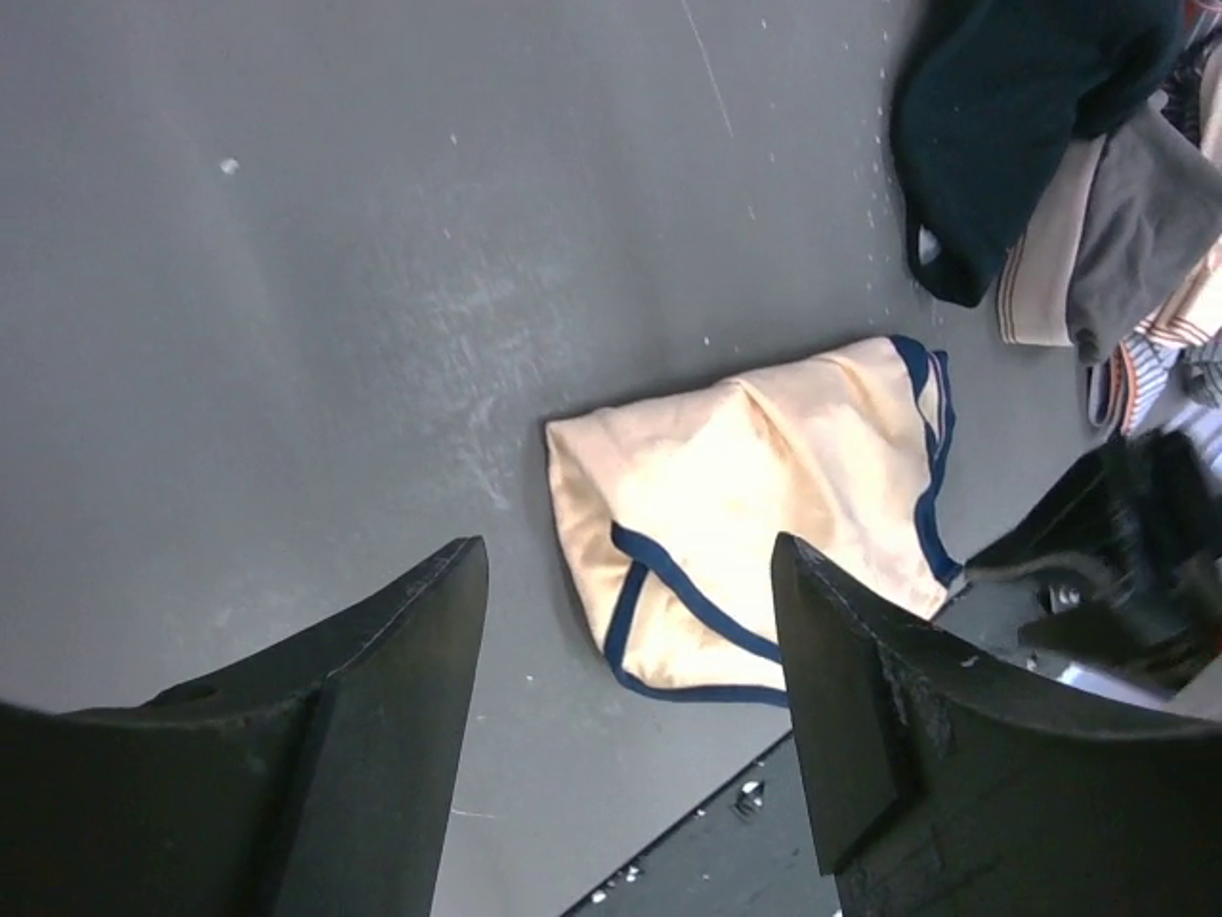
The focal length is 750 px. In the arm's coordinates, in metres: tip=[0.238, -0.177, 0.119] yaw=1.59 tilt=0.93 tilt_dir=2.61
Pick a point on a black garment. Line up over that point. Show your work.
Black garment: at (1024, 77)
Where the gripper would land: (438, 489)
Error right in the image ~ 0.273 m
Error up in the image ~ 0.170 m
Image right, in the arm's axes = (cos(yaw), sin(yaw)) = (cos(1.59), sin(1.59)) = (-0.019, 1.000)
Image up, in the arm's axes = (-sin(yaw), cos(yaw)) = (-1.000, -0.019)
Move = error right * image right + error up * image up = 0.273 * (-0.019, 1.000) + 0.170 * (-1.000, -0.019) = (-0.175, 0.270) m
Target = tip + move = (0.238, -0.177) + (-0.175, 0.270) = (0.063, 0.093) m
Distance to move = sqrt((-0.175)**2 + 0.270**2) = 0.322 m
Lined up before the move (within 0.02 m)? 0.322 >= 0.02, so no
